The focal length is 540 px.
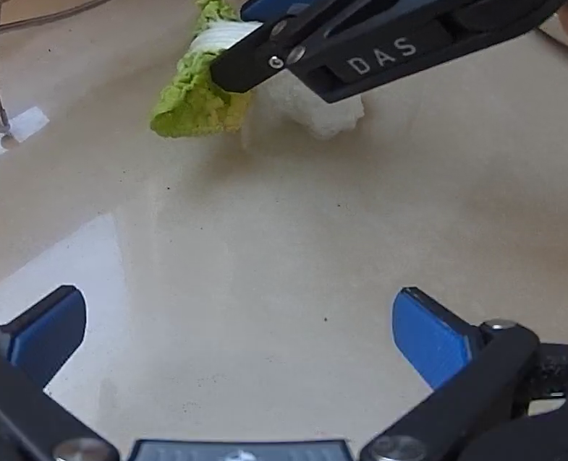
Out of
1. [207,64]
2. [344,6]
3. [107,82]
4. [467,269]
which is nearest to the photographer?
[344,6]

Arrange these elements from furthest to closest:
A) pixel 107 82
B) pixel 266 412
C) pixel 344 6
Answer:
pixel 107 82 > pixel 266 412 > pixel 344 6

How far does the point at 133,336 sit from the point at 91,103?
0.13m

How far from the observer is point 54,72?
0.26 meters

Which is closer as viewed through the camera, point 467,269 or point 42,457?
point 42,457

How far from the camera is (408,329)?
0.455 ft

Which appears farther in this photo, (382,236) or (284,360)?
(382,236)

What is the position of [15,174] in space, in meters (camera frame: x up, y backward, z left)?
(0.023, -0.222, 0.121)

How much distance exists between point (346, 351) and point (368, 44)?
116mm

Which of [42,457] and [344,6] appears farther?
[344,6]

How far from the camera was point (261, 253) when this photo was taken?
21.9 cm

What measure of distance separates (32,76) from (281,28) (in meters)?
0.17

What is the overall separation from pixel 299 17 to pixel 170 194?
101 mm

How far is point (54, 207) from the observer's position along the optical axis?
216 millimetres

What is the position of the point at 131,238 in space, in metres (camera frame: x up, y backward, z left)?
(-0.004, -0.214, 0.062)

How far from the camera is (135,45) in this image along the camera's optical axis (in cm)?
28.4

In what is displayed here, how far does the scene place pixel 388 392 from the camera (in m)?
0.19

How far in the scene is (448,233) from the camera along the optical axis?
0.783 feet

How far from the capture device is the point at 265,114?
0.26m

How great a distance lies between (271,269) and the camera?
0.709 ft

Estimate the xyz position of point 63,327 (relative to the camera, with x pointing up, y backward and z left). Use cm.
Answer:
(-2.6, -12.7, 5.5)

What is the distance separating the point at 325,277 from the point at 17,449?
0.16 meters

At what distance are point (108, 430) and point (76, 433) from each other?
0.386 ft
